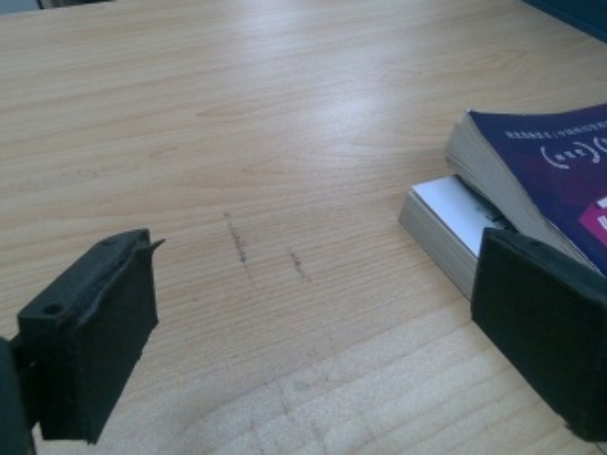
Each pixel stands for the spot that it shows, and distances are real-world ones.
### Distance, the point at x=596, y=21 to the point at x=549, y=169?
25.7 cm

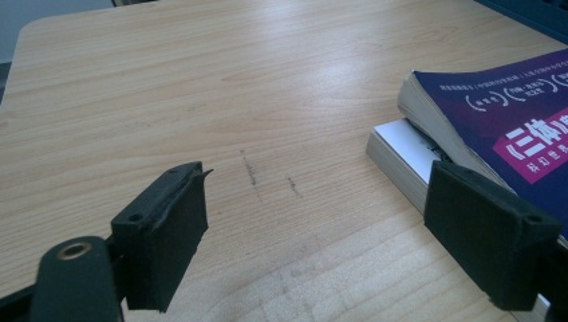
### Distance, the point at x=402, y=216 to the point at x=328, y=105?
9.9 cm

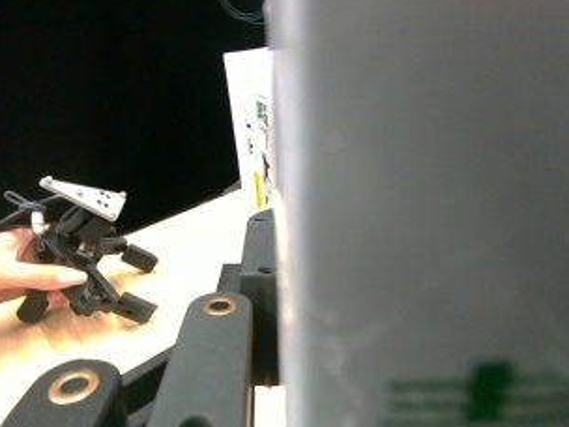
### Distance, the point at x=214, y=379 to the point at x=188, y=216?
58.1 cm

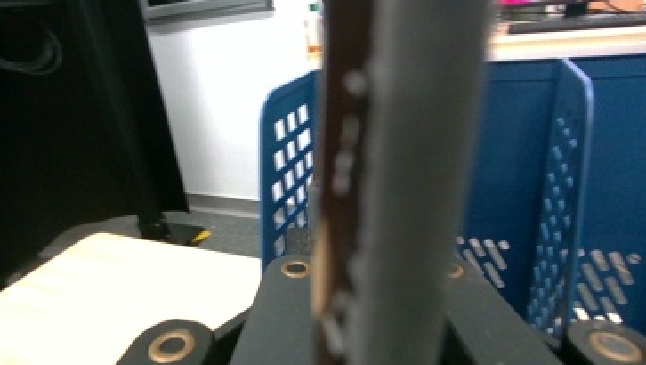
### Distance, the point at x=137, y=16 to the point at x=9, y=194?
80.6 cm

